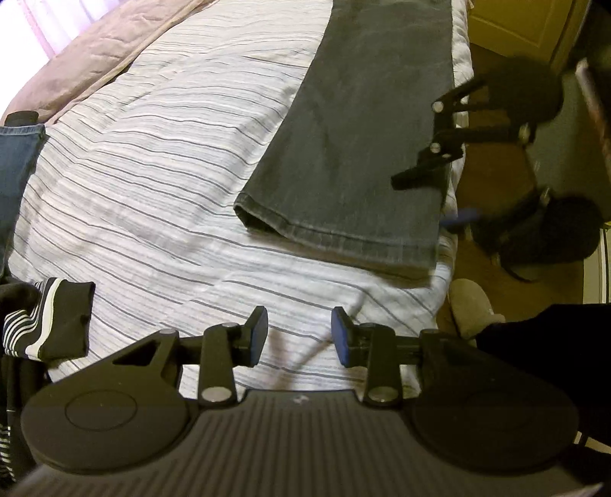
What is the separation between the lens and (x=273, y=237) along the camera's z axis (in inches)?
8.86

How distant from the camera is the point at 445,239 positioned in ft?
0.68

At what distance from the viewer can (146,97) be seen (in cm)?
34.4

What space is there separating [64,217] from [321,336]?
1.109 ft

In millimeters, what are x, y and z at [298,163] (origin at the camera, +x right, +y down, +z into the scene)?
(-5, -71, 234)

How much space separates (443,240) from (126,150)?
36.2 centimetres

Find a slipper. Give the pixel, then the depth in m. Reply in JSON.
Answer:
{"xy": [470, 306], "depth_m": 0.646}

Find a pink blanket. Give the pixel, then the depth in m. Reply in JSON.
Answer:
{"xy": [96, 65], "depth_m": 0.362}

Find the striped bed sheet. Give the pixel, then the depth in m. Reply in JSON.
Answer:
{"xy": [153, 172], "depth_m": 0.269}

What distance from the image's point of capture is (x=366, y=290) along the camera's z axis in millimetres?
194

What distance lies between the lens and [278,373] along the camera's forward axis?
177 millimetres

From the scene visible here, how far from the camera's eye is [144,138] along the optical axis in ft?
0.97

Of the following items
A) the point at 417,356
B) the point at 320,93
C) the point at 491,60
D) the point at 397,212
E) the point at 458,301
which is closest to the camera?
the point at 417,356

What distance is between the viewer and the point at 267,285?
0.672 ft

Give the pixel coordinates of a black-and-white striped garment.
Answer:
(46, 317)

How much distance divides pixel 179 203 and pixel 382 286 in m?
0.20

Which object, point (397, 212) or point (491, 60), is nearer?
point (397, 212)

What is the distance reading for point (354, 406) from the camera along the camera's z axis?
0.189 ft

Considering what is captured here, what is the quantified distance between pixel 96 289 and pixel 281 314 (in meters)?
0.19

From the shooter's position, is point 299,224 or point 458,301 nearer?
point 299,224

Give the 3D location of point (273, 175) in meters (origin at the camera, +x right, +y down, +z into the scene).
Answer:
(-0.026, -0.059, 0.229)
